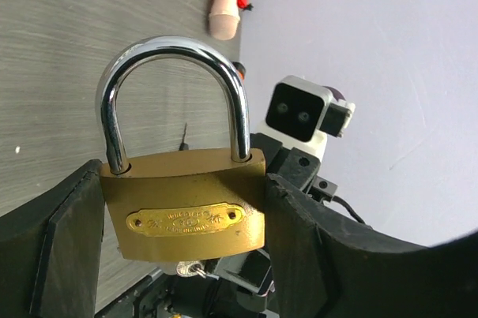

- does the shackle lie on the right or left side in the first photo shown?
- left
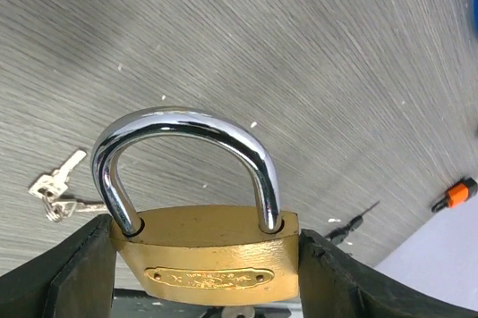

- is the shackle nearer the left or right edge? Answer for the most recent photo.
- left
